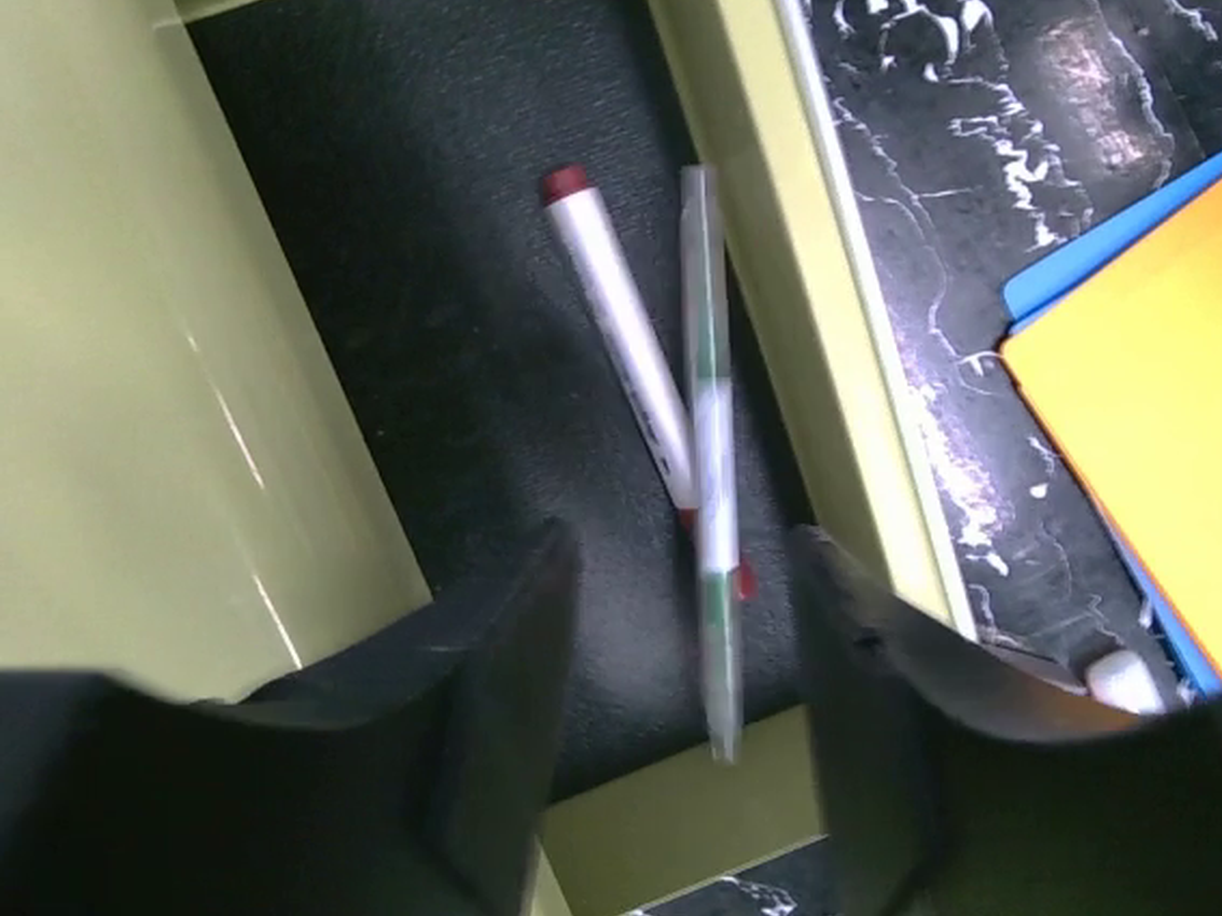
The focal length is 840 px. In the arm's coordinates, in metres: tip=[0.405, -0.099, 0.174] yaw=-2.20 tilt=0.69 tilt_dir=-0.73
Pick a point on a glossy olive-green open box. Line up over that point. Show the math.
Glossy olive-green open box: at (175, 335)
Where the gripper would land: (661, 453)
Gap right in the image ~ -0.072 m
Gap up in the image ~ 0.036 m
Image right, in the arm's axes = (cos(yaw), sin(yaw)) = (cos(-2.20), sin(-2.20)) = (-0.589, -0.808)
Image up, in the arm's axes = (-sin(yaw), cos(yaw)) = (0.808, -0.589)
Move = gap right * image right + gap up * image up = -0.072 * (-0.589, -0.808) + 0.036 * (0.808, -0.589) = (0.071, 0.037) m
New position = tip + move = (0.405, -0.099) + (0.071, 0.037) = (0.476, -0.062) m
Length of the move = sqrt(0.071**2 + 0.037**2) = 0.080 m
Already lined up (within 0.02 m)? 0.080 >= 0.02, so no
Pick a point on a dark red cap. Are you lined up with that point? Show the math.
Dark red cap: at (565, 184)
Where the gripper would land: (661, 453)
Gap right in the image ~ -0.024 m
Gap up in the image ~ 0.068 m
Image right, in the arm's axes = (cos(yaw), sin(yaw)) = (cos(-2.20), sin(-2.20)) = (-0.589, -0.808)
Image up, in the arm's axes = (-sin(yaw), cos(yaw)) = (0.808, -0.589)
Move = gap right * image right + gap up * image up = -0.024 * (-0.589, -0.808) + 0.068 * (0.808, -0.589) = (0.069, -0.021) m
New position = tip + move = (0.405, -0.099) + (0.069, -0.021) = (0.474, -0.120) m
Length of the move = sqrt(0.069**2 + (-0.021)**2) = 0.072 m
Lined up (within 0.02 m)? 0.072 >= 0.02, so no
